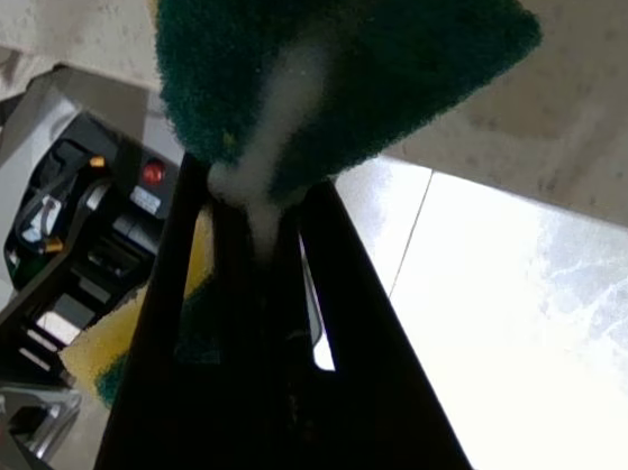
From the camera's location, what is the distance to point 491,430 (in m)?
1.234

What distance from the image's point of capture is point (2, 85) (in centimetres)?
122.3

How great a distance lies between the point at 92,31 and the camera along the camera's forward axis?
0.798ft

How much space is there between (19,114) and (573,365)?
2.949ft

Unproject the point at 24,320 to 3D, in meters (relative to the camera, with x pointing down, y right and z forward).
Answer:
(0.109, -0.368, 0.877)

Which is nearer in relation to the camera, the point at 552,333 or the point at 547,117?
the point at 547,117

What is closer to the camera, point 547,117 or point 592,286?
point 547,117

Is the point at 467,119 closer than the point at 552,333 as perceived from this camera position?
Yes

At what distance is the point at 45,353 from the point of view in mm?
833

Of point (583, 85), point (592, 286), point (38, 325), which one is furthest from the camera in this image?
point (592, 286)

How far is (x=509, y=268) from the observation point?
115.3 cm

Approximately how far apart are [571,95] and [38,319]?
82.9 centimetres

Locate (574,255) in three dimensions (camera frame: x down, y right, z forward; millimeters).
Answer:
(25, 365, 1125)

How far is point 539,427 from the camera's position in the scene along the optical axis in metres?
1.216

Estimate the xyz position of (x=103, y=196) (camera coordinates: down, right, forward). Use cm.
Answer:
(-5.5, -30.3, 100.3)

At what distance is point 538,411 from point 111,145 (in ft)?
2.523

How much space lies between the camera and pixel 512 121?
230 mm

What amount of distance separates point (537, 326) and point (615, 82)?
3.268ft

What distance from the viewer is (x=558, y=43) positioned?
0.719 feet

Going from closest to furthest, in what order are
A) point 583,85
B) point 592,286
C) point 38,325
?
point 583,85 → point 38,325 → point 592,286

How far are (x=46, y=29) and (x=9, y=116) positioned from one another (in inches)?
31.90

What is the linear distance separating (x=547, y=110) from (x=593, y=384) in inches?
40.98

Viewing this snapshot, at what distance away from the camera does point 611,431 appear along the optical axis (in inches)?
47.10
